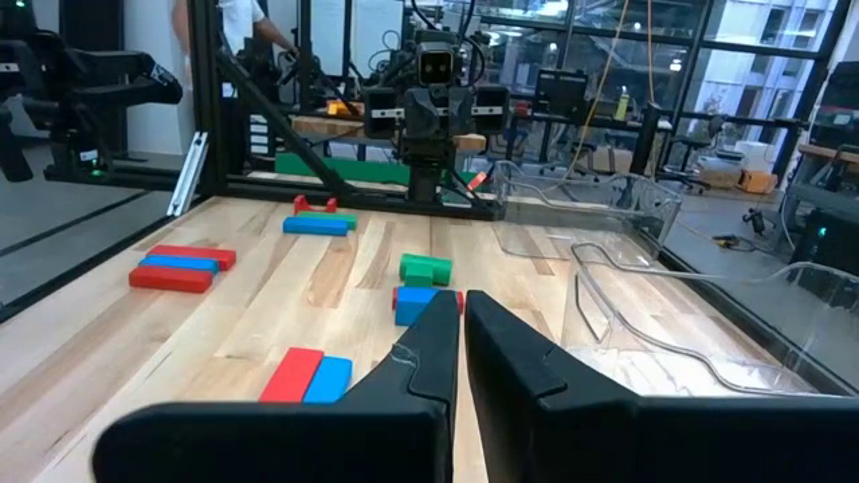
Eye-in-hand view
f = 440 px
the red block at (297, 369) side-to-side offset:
Left: 10.9 centimeters.
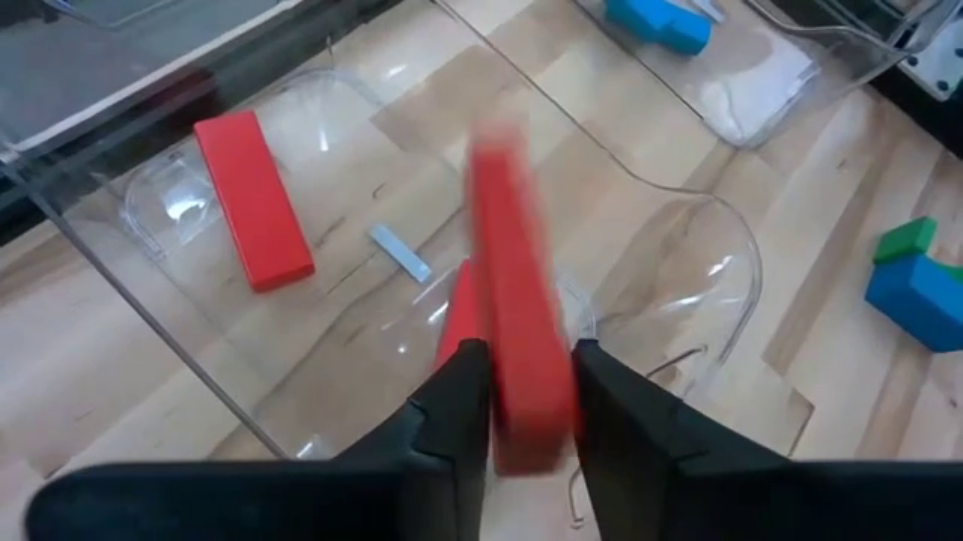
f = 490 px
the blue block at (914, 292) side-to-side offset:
Right: 25.6 centimeters.
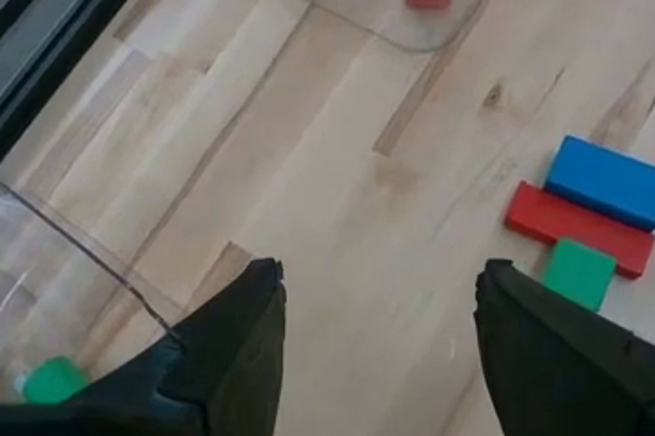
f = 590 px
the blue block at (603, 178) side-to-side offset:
Right: 13.3 centimeters.
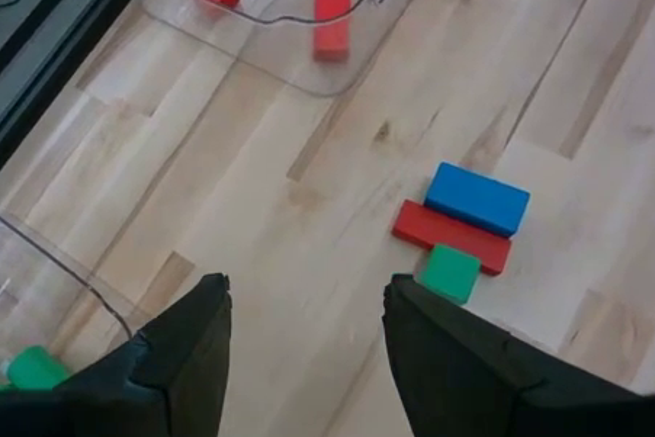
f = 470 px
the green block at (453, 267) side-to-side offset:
Right: 10.8 centimeters.
